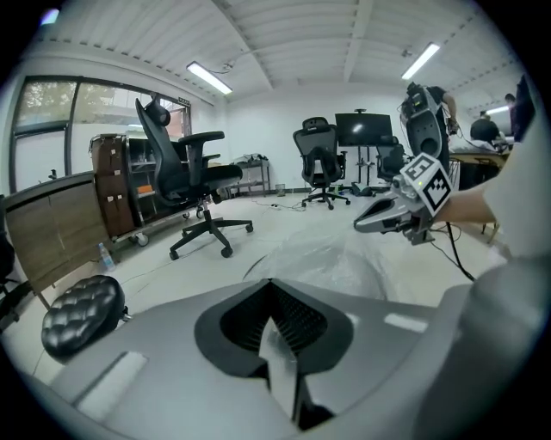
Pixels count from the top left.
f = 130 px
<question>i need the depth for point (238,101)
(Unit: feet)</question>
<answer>Roughly 9.0 feet from the viewpoint.</answer>
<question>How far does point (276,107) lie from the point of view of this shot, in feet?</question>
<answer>About 8.4 feet.</answer>
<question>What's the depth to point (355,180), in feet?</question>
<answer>Maybe 8.3 feet.</answer>
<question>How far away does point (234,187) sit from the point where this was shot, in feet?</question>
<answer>Maybe 10.5 feet.</answer>
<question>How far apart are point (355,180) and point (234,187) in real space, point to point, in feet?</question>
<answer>I'd say 9.4 feet.</answer>
